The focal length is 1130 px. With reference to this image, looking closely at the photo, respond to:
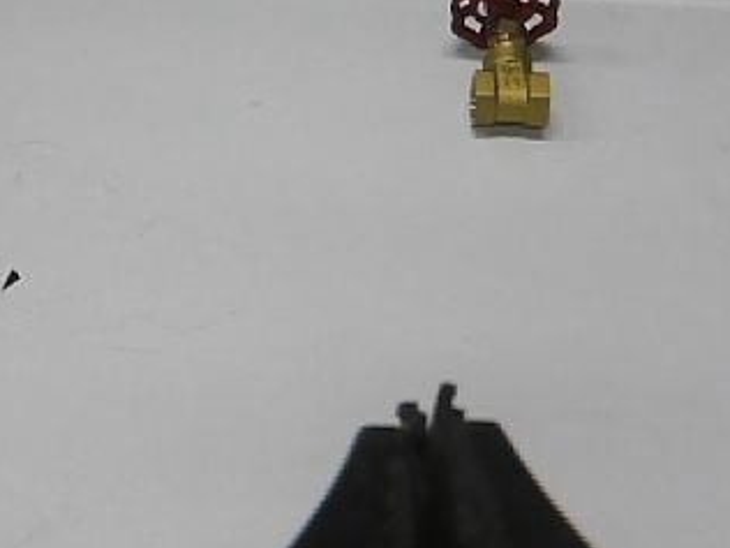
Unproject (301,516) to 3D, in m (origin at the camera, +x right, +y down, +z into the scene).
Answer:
(-0.021, 0.079, 0.374)

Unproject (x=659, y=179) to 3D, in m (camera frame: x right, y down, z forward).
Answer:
(0.129, -0.041, 0.488)

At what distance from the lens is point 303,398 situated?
1.327 ft

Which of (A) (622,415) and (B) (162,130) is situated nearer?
(A) (622,415)

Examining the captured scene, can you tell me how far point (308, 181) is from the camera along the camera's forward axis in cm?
48.2

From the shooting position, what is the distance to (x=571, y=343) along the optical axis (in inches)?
16.68

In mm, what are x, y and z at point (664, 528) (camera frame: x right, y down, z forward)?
(98, 83, 371)

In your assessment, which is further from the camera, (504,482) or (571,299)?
(571,299)

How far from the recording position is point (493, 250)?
456mm

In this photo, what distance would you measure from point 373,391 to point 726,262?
0.520 feet

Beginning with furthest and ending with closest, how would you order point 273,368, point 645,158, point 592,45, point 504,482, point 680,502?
1. point 592,45
2. point 645,158
3. point 273,368
4. point 680,502
5. point 504,482

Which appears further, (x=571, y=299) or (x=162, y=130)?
(x=162, y=130)

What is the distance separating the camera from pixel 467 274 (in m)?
0.448

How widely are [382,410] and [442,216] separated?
102 millimetres

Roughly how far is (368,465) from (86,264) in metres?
0.349

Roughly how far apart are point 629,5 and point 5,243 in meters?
0.330

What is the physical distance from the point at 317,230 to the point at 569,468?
14.4cm

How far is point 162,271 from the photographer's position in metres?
0.445

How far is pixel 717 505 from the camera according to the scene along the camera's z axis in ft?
1.238

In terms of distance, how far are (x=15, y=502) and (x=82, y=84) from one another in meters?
0.219

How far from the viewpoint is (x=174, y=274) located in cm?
44.4

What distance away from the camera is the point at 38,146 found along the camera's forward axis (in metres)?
0.492

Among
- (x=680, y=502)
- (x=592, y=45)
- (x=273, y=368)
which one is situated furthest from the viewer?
(x=592, y=45)
